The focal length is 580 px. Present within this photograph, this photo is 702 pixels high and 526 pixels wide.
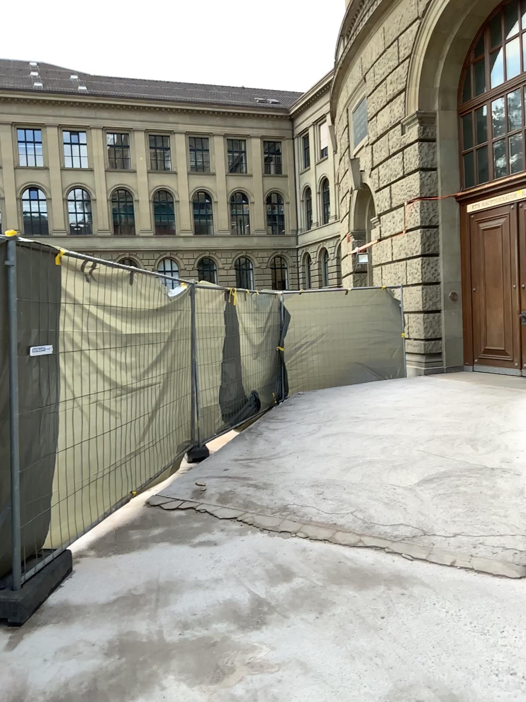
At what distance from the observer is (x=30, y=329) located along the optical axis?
10.4 ft

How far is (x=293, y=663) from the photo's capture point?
101 inches

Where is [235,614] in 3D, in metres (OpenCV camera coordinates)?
(-0.15, 1.37, 3.01)

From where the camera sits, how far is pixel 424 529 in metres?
4.02

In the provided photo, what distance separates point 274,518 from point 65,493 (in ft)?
5.01

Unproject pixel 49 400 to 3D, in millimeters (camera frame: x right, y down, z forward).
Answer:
(-1224, 293, 3326)

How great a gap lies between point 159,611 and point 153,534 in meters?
1.12

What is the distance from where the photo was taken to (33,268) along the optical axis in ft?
10.4

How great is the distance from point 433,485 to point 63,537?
2.90 m

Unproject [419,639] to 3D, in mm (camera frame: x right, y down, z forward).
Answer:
(726, 1355, 2730)

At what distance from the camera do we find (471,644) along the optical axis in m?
2.67

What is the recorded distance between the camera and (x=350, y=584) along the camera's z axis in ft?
10.9

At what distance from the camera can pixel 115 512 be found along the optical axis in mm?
4648

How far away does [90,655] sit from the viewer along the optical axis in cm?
266

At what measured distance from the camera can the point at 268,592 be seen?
324 centimetres

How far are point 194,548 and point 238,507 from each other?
2.56 ft
